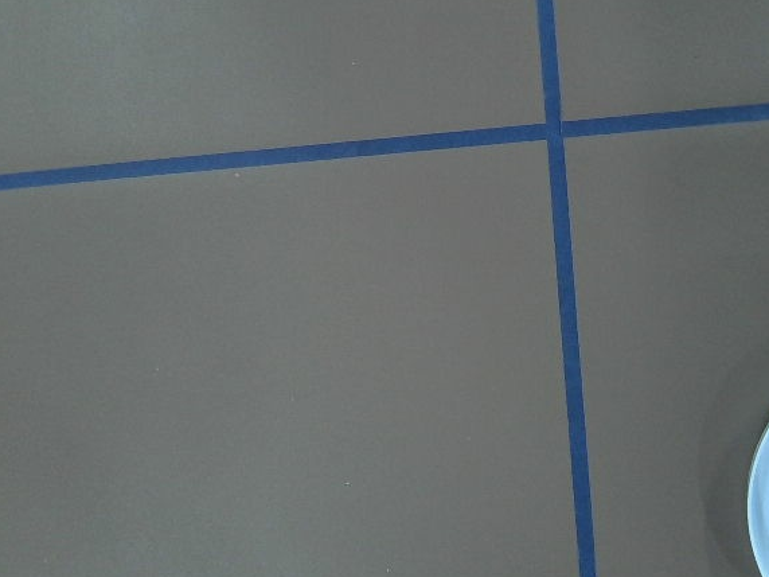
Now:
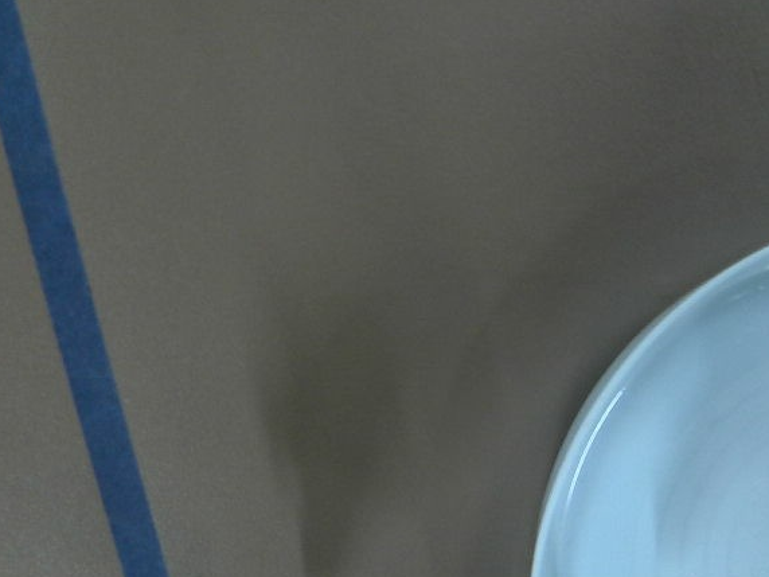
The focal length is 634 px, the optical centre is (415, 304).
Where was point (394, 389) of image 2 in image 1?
[683, 391]
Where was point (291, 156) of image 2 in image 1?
[652, 288]
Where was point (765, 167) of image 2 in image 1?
out of view
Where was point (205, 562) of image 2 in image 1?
[591, 453]
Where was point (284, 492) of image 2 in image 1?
[629, 429]
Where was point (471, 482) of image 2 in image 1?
[713, 439]
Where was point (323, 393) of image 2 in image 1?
[652, 388]
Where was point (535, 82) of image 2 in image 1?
[761, 268]
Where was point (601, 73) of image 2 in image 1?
out of view
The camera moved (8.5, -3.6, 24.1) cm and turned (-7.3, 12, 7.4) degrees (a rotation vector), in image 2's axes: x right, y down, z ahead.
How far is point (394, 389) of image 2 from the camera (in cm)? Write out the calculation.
Match in image 1: (683, 391)
Lens distortion: small
Without the rotation = (683, 391) rotated by (7.3, -12, -7.4) degrees = (539, 282)
Disparity in x = 539 − 394 = 145 px
Pixels from centre = 539 − 415 = 124 px
Depth = (focal length × move right − pixels from centre × move ahead) ÷ disparity = (634 × 8.5 − 124 × 24.1) ÷ 145 = (5389 − 2988.4) ÷ 145 = 2400.6 ÷ 145 = 16.6 cm
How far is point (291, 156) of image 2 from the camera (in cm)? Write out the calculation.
Match in image 1: (652, 288)
Lens distortion: small
Without the rotation = (652, 288) rotated by (7.3, -12, -7.4) degrees = (503, 188)
Disparity in x = 503 − 291 = 212 px
Pixels from centre = 503 − 415 = 88 px
Depth = (focal length × move right − pixels from centre × move ahead) ÷ disparity = (634 × 8.5 − 88 × 24.1) ÷ 212 = (5389 − 2120.8) ÷ 212 = 3268.2 ÷ 212 = 15.4 cm
